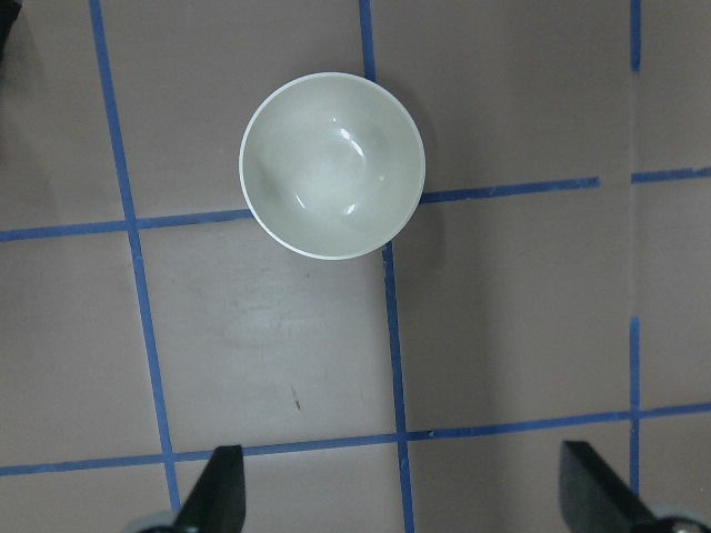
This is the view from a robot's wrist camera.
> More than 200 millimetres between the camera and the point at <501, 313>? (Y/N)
Y.
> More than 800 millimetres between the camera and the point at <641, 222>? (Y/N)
N.
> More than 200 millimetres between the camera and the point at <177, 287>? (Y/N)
Y.
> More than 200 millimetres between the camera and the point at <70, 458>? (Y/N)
Y.
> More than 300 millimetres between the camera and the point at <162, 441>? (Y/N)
Y.
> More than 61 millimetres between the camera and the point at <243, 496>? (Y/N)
Y.
